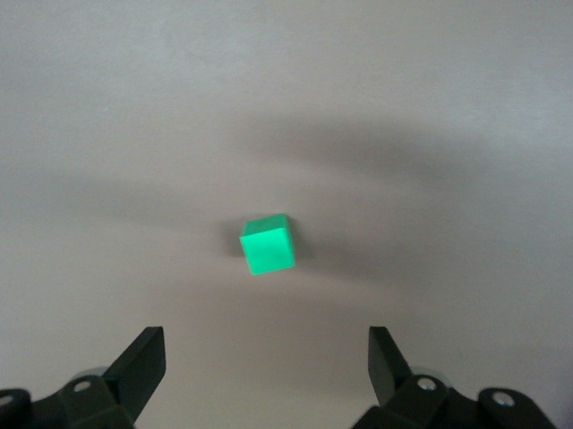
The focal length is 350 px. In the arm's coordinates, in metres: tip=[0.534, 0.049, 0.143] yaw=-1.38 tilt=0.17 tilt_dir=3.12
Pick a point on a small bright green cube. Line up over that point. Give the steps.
Small bright green cube: at (265, 239)
Where the gripper would land: (280, 267)
Gap right in the picture ~ -0.010 m
Gap up in the picture ~ 0.023 m
Picture right, in the arm's axes = (cos(yaw), sin(yaw)) = (cos(-1.38), sin(-1.38)) = (0.190, -0.982)
Picture up, in the arm's axes = (-sin(yaw), cos(yaw)) = (0.982, 0.190)
Move = gap right * picture right + gap up * picture up = -0.010 * (0.190, -0.982) + 0.023 * (0.982, 0.190) = (0.021, 0.014) m
Goal = tip + move = (0.534, 0.049) + (0.021, 0.014) = (0.555, 0.063) m
Length of the move = sqrt(0.021**2 + 0.014**2) = 0.025 m
Lined up before the move (within 0.02 m)? 0.025 >= 0.02, so no
